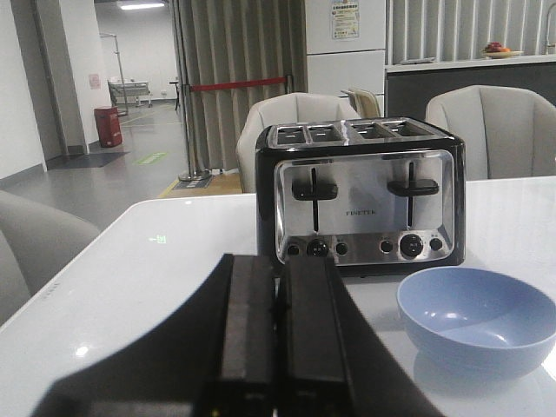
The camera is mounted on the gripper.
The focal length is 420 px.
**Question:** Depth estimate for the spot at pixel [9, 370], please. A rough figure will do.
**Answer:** approx. 42cm

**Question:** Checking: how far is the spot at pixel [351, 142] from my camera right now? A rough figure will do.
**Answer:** approx. 51cm

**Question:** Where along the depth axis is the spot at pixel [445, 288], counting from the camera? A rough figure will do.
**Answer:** approx. 44cm

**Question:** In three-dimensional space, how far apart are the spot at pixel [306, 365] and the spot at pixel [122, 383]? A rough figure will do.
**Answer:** approx. 3cm

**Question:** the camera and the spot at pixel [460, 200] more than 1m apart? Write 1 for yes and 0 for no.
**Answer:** 0

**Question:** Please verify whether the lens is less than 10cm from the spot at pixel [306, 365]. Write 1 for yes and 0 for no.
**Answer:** 1

